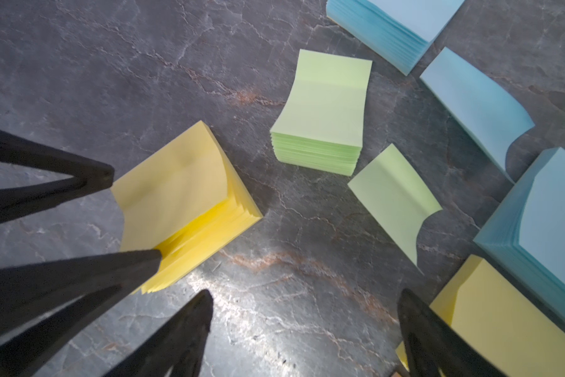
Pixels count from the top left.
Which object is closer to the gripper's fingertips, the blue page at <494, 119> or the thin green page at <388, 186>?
The thin green page.
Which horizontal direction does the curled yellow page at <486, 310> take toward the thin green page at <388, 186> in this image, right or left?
Left.
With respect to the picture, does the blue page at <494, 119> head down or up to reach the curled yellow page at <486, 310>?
Down.
